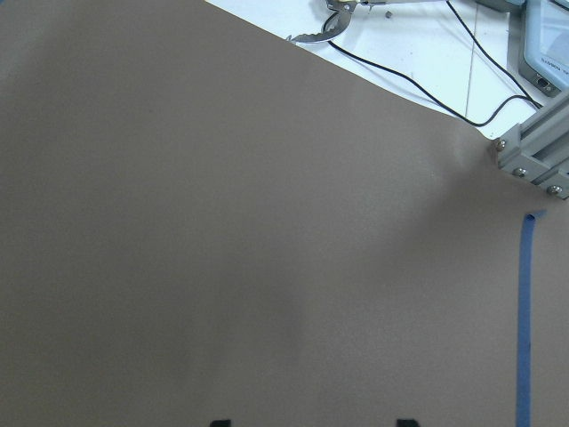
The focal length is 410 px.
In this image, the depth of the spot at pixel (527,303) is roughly 0.282 m.
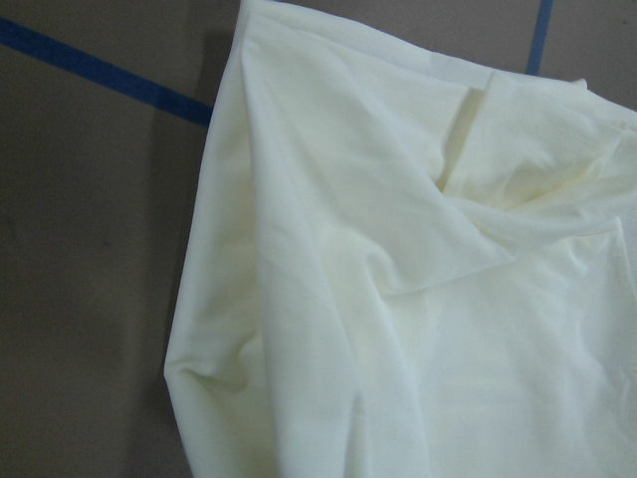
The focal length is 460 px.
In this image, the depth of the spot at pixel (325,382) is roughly 0.180 m.
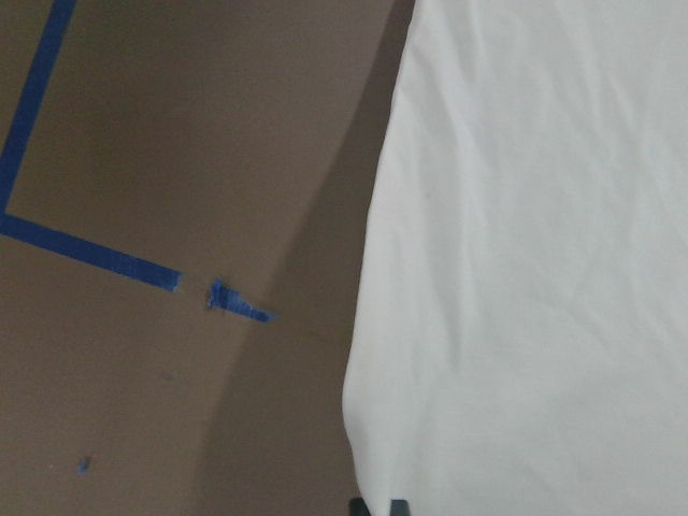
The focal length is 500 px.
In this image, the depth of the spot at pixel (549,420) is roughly 0.240 m.
